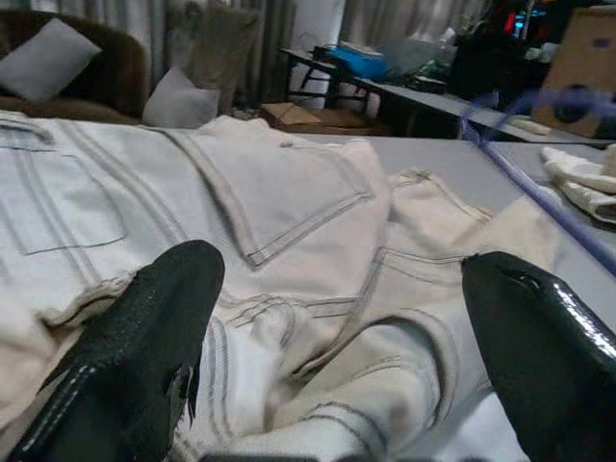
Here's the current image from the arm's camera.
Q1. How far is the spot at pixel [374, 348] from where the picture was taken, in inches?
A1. 6.4

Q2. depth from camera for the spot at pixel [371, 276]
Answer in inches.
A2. 10.1

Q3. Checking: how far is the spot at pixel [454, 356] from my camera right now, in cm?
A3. 16.8

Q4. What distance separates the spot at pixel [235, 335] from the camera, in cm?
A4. 14.6

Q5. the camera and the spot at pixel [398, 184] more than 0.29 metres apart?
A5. yes

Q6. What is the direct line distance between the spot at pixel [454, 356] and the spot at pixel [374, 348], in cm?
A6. 3.7

